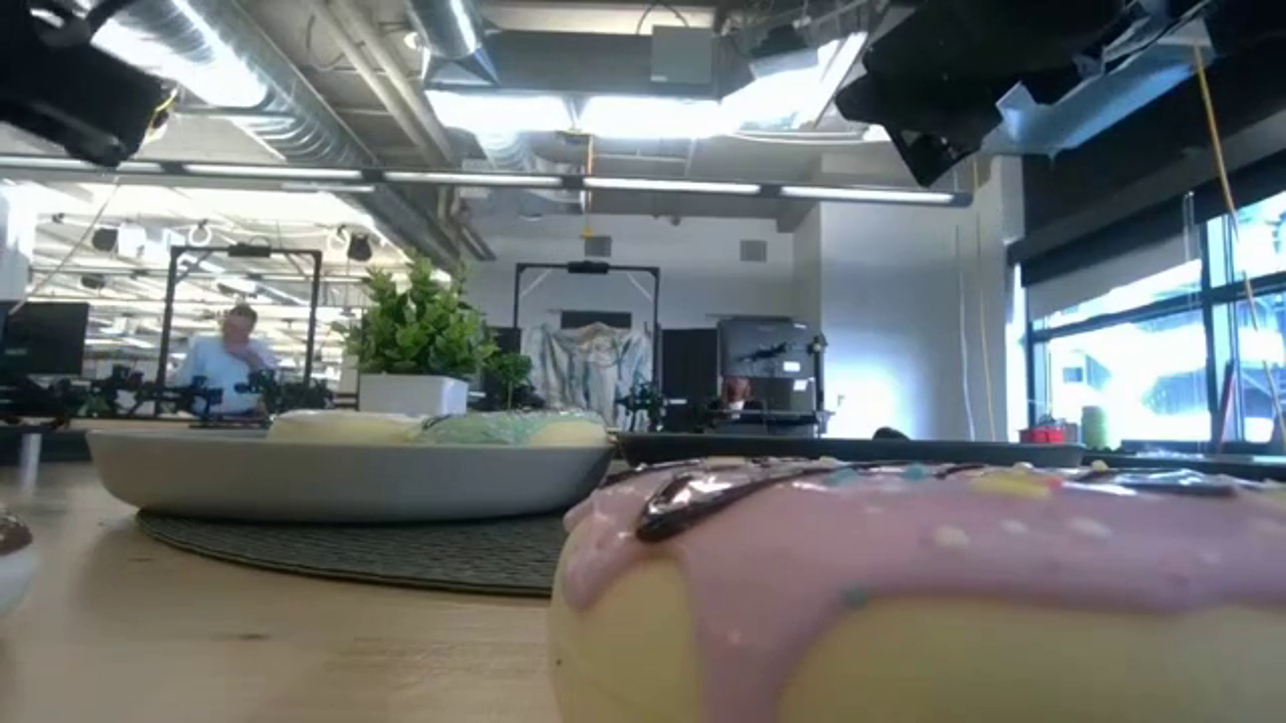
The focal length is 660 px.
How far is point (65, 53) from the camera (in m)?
0.23
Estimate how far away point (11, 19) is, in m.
0.22
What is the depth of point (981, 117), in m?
0.27
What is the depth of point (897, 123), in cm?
26.9
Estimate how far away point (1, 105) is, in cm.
16.9
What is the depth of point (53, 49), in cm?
22.6
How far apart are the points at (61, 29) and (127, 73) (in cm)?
2.1
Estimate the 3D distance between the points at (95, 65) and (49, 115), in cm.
2.5
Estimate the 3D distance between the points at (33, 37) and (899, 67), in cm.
29.8
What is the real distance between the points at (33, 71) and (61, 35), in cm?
1.7
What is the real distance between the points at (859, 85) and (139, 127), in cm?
27.7
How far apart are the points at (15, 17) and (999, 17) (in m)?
0.34
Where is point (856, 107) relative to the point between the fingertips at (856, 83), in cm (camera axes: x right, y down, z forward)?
0.3, 0.5, 1.0
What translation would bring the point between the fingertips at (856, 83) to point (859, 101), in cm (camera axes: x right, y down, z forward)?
0.4, 0.2, 1.1
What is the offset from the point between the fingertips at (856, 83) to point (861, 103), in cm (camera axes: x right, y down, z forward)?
0.5, 0.3, 1.1
